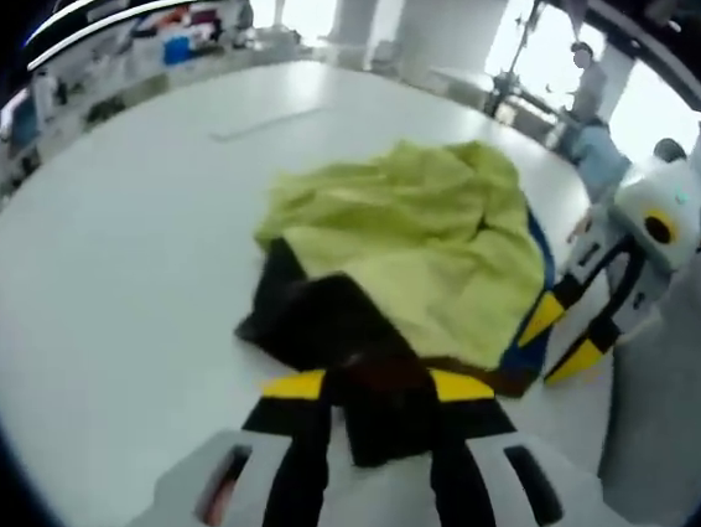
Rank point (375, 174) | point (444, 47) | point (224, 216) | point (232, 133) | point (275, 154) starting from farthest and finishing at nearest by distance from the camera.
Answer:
point (444, 47) → point (232, 133) → point (275, 154) → point (375, 174) → point (224, 216)

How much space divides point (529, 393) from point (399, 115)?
0.522 metres

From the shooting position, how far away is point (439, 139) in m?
0.418

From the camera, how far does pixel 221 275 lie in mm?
183

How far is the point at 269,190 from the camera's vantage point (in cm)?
25.6

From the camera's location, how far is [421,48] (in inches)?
138.06

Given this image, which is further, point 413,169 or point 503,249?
point 413,169

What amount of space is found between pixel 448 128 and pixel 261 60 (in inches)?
87.93

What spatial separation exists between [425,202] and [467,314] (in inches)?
4.07

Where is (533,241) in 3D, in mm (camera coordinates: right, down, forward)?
(167, -21, 201)

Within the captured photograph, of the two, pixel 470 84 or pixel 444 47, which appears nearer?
pixel 470 84

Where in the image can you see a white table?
(105, 295)

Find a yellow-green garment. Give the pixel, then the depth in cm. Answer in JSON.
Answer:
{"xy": [403, 239], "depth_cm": 21.7}

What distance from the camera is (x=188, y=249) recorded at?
0.194 meters

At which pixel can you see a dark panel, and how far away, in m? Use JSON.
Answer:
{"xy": [322, 326], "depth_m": 0.137}

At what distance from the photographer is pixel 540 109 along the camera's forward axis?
1.963 feet

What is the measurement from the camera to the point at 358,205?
0.666 feet

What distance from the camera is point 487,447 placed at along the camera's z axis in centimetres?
6.3

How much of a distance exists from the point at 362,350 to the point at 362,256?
8.2 cm

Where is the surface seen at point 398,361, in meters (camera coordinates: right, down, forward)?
(0.023, 0.049, 0.125)
